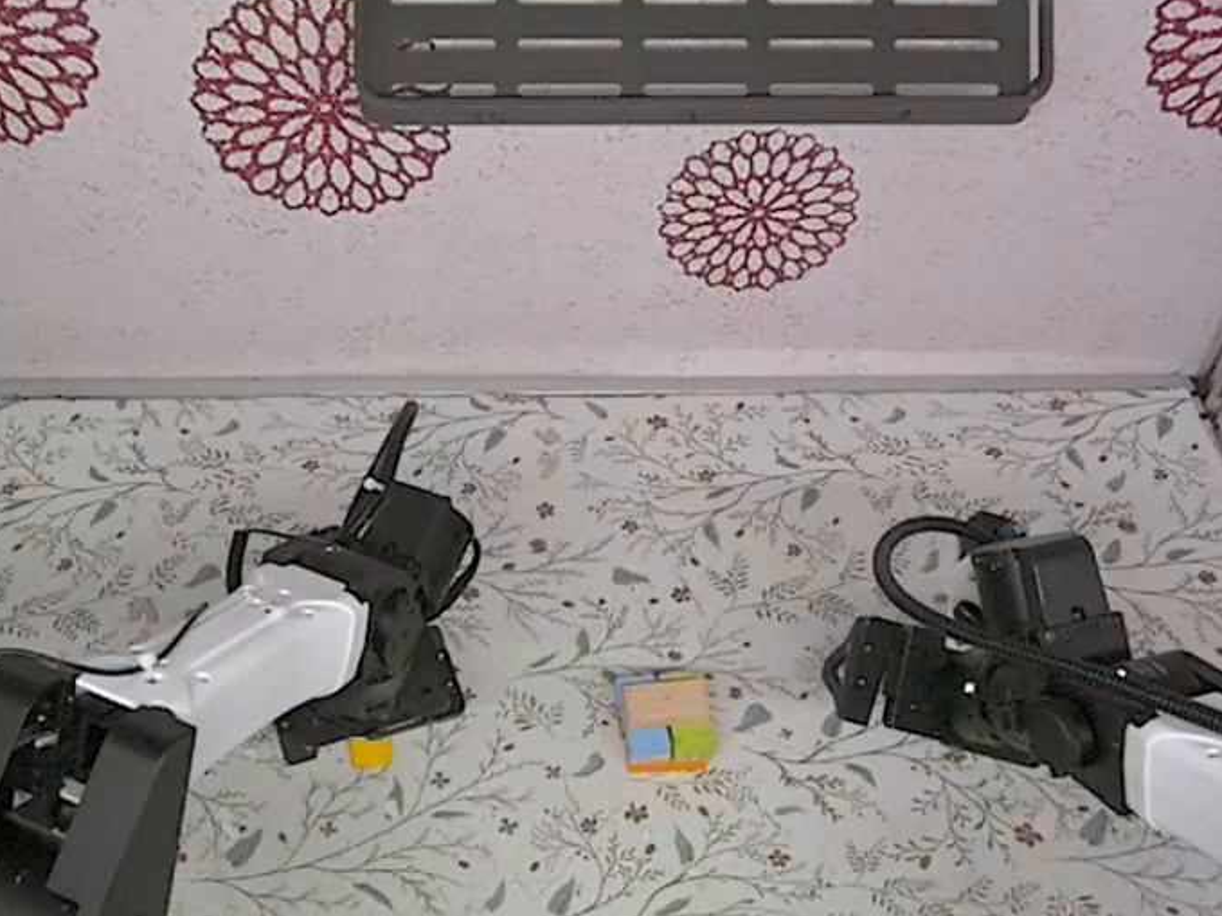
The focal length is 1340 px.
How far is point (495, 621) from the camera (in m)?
1.08
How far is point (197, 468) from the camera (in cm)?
117.5
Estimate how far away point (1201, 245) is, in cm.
117.3
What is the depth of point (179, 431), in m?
1.21
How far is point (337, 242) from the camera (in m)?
1.16
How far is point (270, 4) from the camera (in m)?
1.00
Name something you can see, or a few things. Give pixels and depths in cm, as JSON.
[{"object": "plain tan wood block", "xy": [677, 702], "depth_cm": 96.9}]
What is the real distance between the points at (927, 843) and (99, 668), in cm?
64.0
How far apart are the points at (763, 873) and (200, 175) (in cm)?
71.0
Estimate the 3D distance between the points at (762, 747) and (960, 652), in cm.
22.4
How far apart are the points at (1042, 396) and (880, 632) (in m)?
0.51
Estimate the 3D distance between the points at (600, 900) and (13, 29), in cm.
77.0
